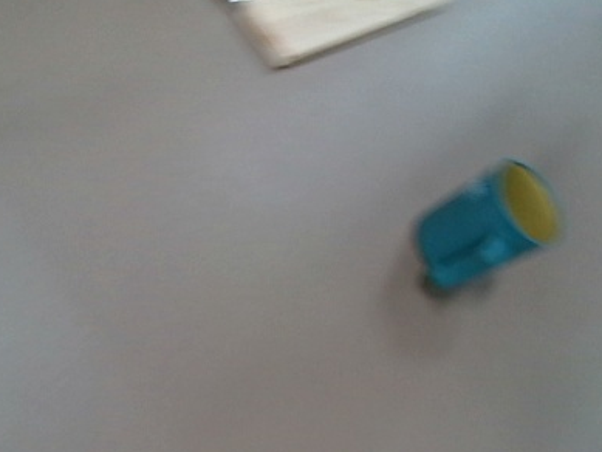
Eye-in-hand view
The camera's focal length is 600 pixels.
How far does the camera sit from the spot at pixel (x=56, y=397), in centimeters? 31.4 centimeters.
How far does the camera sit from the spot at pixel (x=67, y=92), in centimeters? 40.7 centimeters.
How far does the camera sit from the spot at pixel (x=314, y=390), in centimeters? 41.7 centimeters.
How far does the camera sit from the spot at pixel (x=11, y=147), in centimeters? 36.4 centimeters.
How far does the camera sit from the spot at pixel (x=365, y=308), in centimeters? 48.4 centimeters.
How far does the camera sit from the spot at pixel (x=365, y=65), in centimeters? 63.3 centimeters.
